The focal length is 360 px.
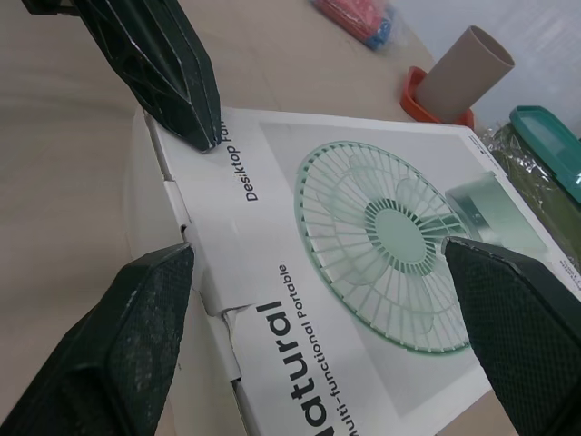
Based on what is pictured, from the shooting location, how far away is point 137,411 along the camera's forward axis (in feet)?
0.211

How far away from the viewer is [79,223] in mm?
180

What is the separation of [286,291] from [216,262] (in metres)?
0.025

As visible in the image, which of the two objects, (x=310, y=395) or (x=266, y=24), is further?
(x=266, y=24)

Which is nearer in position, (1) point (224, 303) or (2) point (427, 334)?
(1) point (224, 303)

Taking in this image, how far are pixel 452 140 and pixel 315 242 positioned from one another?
0.543 ft

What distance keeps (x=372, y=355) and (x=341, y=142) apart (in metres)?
0.103

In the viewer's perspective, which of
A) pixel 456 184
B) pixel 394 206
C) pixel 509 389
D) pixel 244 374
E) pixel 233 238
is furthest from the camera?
pixel 456 184

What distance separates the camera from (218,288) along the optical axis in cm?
10.6

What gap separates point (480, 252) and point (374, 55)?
478 mm

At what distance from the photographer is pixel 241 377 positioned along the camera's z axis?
97 millimetres

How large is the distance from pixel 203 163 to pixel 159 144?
0.054 ft

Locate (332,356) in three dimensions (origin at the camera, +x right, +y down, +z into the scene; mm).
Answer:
(13, 43, 113)

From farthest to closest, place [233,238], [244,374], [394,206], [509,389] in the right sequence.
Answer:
[394,206]
[233,238]
[244,374]
[509,389]

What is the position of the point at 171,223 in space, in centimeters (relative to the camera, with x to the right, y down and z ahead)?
(-3.9, 0.1, 11.4)

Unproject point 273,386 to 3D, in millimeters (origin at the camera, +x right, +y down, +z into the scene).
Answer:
(-5, 46, 99)

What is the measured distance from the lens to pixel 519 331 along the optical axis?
0.069 metres

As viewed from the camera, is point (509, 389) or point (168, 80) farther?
point (168, 80)

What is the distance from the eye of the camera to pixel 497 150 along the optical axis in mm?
407

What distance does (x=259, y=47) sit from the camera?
1.176 feet

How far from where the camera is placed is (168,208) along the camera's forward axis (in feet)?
0.374

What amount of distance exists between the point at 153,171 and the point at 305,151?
2.63 inches

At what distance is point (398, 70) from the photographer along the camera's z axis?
1.648ft
